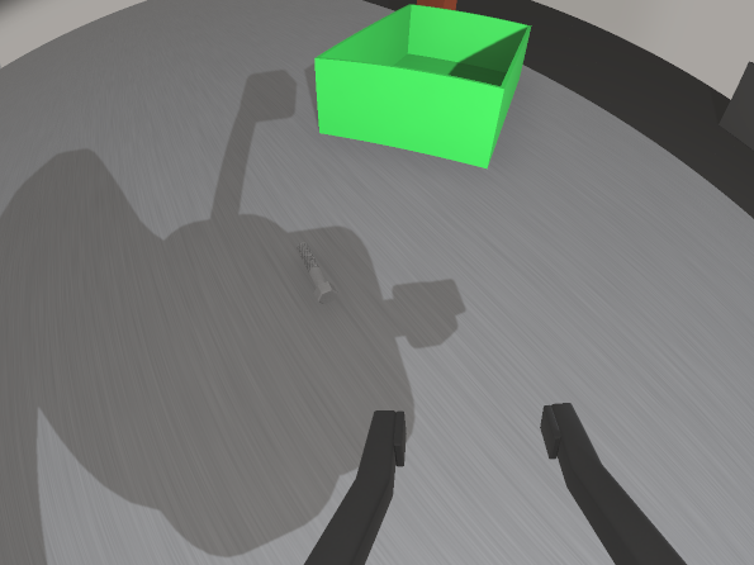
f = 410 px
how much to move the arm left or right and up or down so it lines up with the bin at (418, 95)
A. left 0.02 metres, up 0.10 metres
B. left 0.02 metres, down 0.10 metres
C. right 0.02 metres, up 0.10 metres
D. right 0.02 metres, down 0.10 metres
A

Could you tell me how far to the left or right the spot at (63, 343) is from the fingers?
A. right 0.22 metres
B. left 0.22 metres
B

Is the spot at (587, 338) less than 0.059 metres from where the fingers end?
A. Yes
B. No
B

